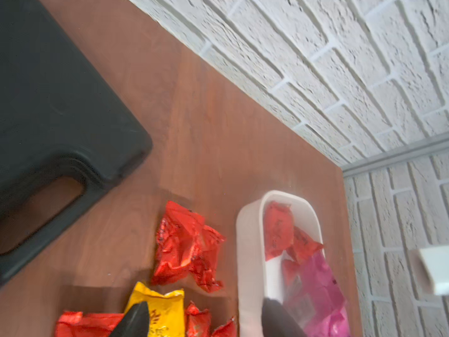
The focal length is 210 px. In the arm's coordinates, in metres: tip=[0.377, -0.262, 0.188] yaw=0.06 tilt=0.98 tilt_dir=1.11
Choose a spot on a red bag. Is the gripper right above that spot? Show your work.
Red bag: at (187, 241)
Spot straight below the gripper: (108, 284)
Gap right in the image ≈ 0.076 m
Gap up in the image ≈ 0.044 m
Image right, in the arm's axes = (cos(yaw), sin(yaw)) = (cos(0.06), sin(0.06)) = (0.998, 0.060)
Image up, in the arm's axes = (-sin(yaw), cos(yaw)) = (-0.060, 0.998)
Move = gap right × image right + gap up × image up = 0.076 × (0.998, 0.060) + 0.044 × (-0.060, 0.998) = (0.073, 0.048) m
New position = tip + move = (0.377, -0.262) + (0.073, 0.048) = (0.450, -0.214) m
Length of the move = √(0.073² + 0.048²) = 0.087 m
Lined up (within 0.02 m)? 0.087 ≥ 0.02, so no
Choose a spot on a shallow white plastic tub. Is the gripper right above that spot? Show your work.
Shallow white plastic tub: at (259, 274)
Spot straight below the gripper: (108, 284)
Gap right in the image ≈ 0.175 m
Gap up in the image ≈ 0.007 m
Image right, in the arm's axes = (cos(yaw), sin(yaw)) = (cos(0.06), sin(0.06)) = (0.998, 0.060)
Image up, in the arm's axes = (-sin(yaw), cos(yaw)) = (-0.060, 0.998)
Move = gap right × image right + gap up × image up = 0.175 × (0.998, 0.060) + 0.007 × (-0.060, 0.998) = (0.174, 0.017) m
New position = tip + move = (0.377, -0.262) + (0.174, 0.017) = (0.551, -0.245) m
Length of the move = √(0.174² + 0.017²) = 0.175 m
Lined up (within 0.02 m)? 0.175 ≥ 0.02, so no
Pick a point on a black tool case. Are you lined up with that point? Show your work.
Black tool case: at (19, 117)
Spot straight below the gripper: (108, 284)
Gap right in the image ≈ -0.097 m
Gap up in the image ≈ 0.118 m
Image right, in the arm's axes = (cos(yaw), sin(yaw)) = (cos(0.06), sin(0.06)) = (0.998, 0.060)
Image up, in the arm's axes = (-sin(yaw), cos(yaw)) = (-0.060, 0.998)
Move = gap right × image right + gap up × image up = -0.097 × (0.998, 0.060) + 0.118 × (-0.060, 0.998) = (-0.104, 0.112) m
New position = tip + move = (0.377, -0.262) + (-0.104, 0.112) = (0.273, -0.150) m
Length of the move = √((-0.104)² + 0.112²) = 0.153 m
Lined up (within 0.02 m)? 0.153 ≥ 0.02, so no
